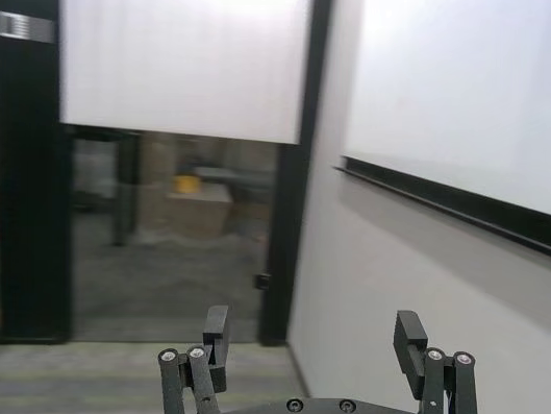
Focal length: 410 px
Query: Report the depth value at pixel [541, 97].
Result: 26.4 inches
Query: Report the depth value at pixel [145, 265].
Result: 80.4 inches
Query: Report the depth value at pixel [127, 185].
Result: 75.9 inches
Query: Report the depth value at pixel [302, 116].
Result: 70.6 inches
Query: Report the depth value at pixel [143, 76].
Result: 67.7 inches
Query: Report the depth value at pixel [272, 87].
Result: 71.4 inches
